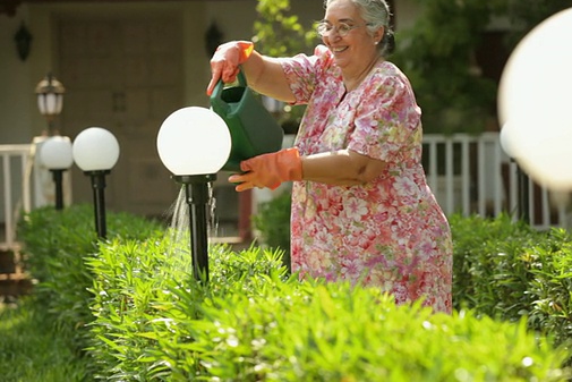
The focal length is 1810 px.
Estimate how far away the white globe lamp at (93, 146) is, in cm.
934.9
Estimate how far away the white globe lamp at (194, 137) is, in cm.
523.7
